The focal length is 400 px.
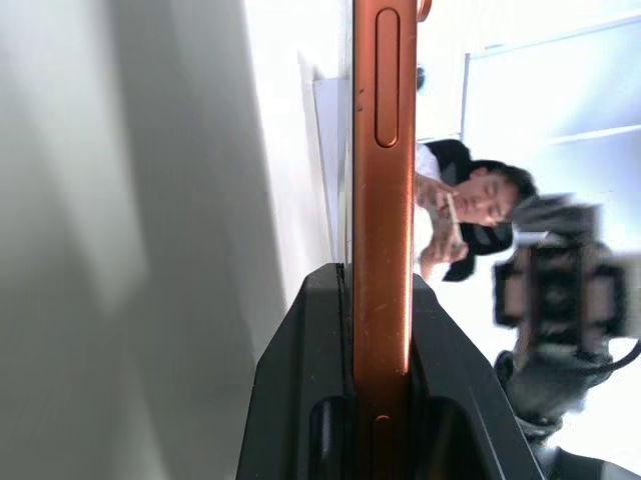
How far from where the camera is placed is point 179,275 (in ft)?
0.301

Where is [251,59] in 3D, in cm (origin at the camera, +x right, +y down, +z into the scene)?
(-2.7, -7.0, 15.1)

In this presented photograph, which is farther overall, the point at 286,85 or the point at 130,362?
the point at 286,85

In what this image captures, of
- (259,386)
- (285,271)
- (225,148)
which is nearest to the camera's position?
(259,386)

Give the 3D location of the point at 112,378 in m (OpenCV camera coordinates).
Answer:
(-0.038, 0.025, 0.071)

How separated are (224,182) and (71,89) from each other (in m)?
0.054

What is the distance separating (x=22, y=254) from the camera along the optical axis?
0.061 metres

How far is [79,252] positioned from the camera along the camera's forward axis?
0.224 feet

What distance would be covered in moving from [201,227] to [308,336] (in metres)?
0.051

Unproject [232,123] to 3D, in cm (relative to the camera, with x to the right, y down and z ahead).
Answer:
(-2.9, -3.9, 13.1)

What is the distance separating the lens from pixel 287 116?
7.28 inches

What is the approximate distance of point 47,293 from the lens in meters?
0.063

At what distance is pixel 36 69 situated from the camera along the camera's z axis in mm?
65

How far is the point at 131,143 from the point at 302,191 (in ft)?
0.384

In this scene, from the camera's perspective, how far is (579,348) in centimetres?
19.2

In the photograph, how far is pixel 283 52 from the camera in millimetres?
188

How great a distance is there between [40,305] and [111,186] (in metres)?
0.027

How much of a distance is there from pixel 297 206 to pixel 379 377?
0.428 feet

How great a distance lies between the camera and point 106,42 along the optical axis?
8.0 centimetres

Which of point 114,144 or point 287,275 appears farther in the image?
point 287,275

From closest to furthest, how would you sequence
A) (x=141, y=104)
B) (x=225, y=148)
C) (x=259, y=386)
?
(x=259, y=386)
(x=141, y=104)
(x=225, y=148)

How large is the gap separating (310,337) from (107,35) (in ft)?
0.242

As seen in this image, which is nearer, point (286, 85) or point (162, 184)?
point (162, 184)
